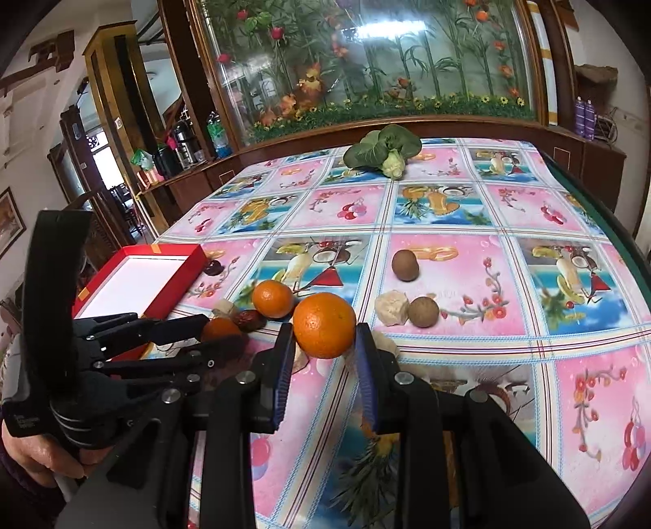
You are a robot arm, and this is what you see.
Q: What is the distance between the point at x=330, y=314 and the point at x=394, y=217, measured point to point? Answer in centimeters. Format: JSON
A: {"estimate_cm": 21.7}
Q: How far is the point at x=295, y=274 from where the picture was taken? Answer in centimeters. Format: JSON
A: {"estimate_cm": 25.7}
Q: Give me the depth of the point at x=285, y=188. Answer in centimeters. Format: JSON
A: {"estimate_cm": 48.0}
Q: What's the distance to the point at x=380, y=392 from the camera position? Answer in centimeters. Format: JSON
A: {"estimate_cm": 7.2}
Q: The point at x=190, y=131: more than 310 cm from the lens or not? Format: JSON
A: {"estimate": false}
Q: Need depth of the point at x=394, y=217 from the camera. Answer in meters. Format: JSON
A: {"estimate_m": 0.293}
